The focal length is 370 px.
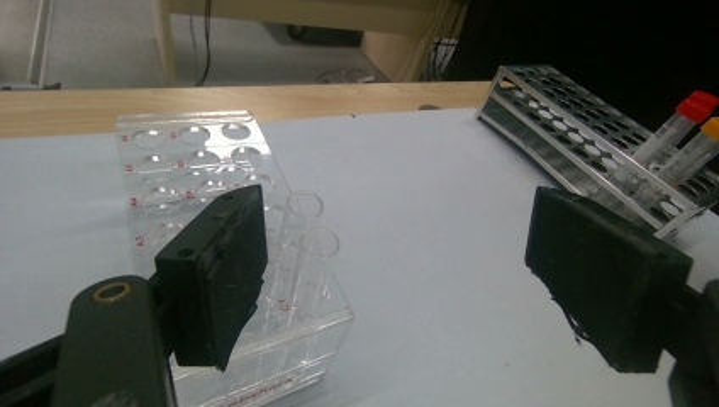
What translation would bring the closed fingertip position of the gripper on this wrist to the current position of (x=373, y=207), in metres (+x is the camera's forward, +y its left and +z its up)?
(0.202, -0.003, -0.001)

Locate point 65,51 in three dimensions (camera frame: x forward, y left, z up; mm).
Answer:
(1516, 1220, 632)

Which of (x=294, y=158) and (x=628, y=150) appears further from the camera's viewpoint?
(x=628, y=150)

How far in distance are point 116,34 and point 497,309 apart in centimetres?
210.7

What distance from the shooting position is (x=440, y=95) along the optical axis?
552mm

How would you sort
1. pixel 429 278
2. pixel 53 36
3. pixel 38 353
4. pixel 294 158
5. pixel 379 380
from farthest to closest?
pixel 53 36, pixel 294 158, pixel 429 278, pixel 379 380, pixel 38 353

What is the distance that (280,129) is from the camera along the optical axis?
0.358 metres

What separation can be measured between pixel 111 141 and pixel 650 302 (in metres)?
0.344

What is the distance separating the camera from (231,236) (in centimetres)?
7.2

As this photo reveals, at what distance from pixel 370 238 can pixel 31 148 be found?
0.258m

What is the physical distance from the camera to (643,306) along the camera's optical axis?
67 mm

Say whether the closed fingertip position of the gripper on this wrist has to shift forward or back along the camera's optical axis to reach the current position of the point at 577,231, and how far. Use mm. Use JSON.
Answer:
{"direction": "back", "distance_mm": 29}

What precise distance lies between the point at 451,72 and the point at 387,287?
58.25 inches

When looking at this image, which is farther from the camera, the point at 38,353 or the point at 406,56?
the point at 406,56

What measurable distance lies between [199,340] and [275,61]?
2045 millimetres

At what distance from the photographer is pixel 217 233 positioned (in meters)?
0.070

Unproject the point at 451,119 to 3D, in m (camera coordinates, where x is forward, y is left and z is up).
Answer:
(0.467, -0.118, 0.107)

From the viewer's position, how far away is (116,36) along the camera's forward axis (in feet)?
5.601

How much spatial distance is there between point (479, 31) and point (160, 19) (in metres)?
1.175

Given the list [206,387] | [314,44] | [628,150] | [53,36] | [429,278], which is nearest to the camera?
[206,387]

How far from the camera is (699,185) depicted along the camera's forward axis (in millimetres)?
344

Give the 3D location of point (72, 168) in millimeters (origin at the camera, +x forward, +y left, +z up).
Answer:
(263, 207, 25)

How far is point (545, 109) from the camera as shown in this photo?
1.455 ft

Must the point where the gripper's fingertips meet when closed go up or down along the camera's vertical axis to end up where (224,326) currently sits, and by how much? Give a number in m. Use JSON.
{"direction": "down", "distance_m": 0.021}

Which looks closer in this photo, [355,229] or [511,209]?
[355,229]

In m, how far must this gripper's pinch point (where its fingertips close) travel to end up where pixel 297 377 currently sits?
0.119

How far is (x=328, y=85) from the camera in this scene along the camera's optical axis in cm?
48.9
